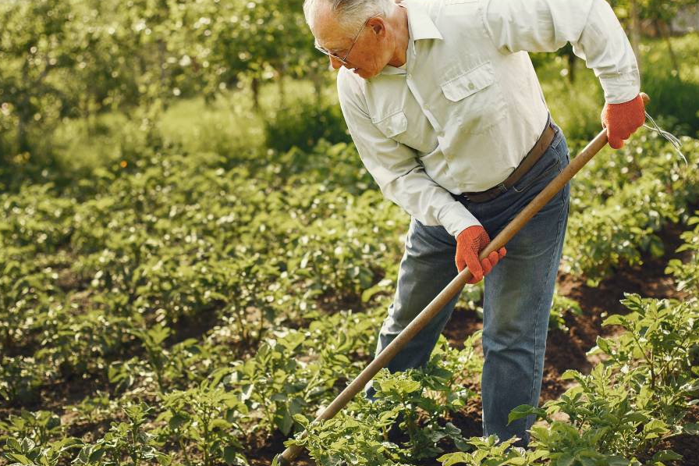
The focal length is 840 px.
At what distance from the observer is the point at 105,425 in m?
3.87

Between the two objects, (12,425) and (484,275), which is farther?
(12,425)

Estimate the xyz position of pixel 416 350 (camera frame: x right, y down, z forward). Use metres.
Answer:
(0.26, 0.46, 3.28)

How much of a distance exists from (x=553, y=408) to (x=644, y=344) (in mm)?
645

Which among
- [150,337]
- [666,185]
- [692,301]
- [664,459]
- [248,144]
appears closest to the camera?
[664,459]

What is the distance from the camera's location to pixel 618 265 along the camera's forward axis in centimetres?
494

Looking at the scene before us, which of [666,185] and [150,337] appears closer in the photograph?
[150,337]

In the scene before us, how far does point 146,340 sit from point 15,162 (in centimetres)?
573

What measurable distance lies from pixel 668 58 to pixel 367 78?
6.21 metres

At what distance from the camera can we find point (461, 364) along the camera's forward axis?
3493 mm

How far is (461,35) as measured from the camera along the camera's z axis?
268 centimetres

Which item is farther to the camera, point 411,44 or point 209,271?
point 209,271

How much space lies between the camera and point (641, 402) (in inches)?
109

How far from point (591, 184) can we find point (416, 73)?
3.19m

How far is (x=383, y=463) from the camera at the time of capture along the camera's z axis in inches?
107

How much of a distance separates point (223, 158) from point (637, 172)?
136 inches

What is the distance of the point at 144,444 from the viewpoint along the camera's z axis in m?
3.17

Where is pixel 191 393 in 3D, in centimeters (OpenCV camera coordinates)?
(-62, 63, 327)

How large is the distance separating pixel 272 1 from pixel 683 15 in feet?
15.1

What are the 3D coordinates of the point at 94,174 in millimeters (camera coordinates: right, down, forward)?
(-2474, -566, 8071)

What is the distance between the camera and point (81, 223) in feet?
20.4

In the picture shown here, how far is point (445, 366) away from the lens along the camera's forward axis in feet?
11.1

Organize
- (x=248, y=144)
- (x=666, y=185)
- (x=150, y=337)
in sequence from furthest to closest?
(x=248, y=144) > (x=666, y=185) > (x=150, y=337)
